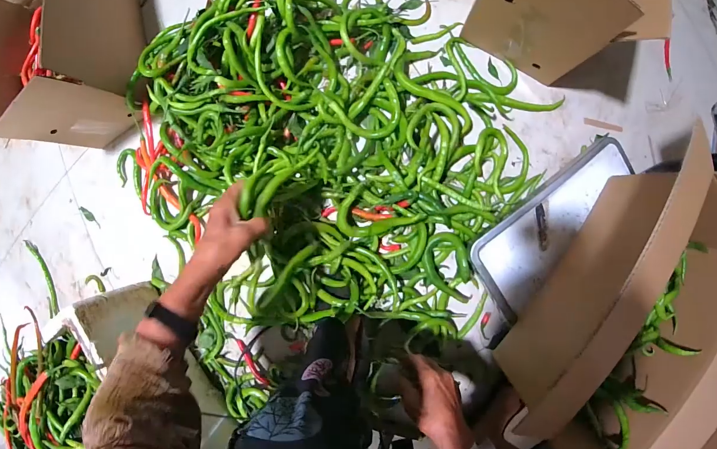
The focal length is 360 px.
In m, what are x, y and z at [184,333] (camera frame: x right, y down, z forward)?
(-0.196, 0.125, 0.364)

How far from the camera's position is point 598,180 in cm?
49.3

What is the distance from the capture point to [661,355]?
1.201 feet

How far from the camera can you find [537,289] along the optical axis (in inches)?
19.74

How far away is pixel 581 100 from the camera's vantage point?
575mm

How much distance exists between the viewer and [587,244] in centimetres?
44.3

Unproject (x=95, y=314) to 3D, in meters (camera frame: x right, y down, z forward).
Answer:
(-0.435, 0.152, 0.473)

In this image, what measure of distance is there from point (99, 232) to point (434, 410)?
778 millimetres

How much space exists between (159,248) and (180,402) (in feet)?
1.378

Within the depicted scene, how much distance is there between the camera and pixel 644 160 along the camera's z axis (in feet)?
1.841

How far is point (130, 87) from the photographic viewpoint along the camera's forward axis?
1.705ft

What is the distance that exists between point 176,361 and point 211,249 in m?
0.138

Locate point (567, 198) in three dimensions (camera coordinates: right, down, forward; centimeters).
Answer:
(33.2, -4.0, 50.4)

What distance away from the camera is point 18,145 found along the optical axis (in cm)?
67.6

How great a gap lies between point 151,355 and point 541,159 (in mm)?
662

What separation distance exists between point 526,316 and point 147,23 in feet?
3.203

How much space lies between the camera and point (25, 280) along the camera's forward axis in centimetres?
73.7

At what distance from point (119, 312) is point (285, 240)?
0.337 meters
